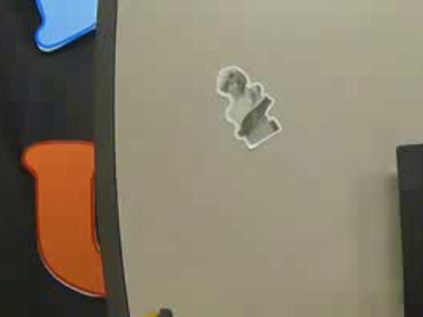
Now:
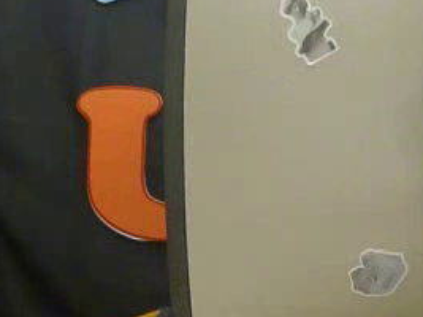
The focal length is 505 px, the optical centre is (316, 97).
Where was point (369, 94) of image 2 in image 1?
[317, 172]
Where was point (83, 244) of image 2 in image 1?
[37, 302]
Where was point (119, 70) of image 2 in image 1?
[64, 123]
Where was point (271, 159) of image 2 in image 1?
[215, 243]
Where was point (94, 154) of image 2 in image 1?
[42, 210]
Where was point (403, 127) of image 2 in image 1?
[354, 206]
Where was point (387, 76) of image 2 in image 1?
[335, 152]
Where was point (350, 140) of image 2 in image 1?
[298, 221]
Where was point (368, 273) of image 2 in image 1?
out of view
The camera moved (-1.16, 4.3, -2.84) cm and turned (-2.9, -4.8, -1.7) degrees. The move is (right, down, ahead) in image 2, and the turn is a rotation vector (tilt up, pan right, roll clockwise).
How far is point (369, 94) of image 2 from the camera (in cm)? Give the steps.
Match in image 1: (317, 172)
Lens distortion: too large to triangulate
Depth ≈ 36.4 cm
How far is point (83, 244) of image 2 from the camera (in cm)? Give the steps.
Match in image 1: (37, 302)
Lens distortion: too large to triangulate
Depth ≈ 68.5 cm
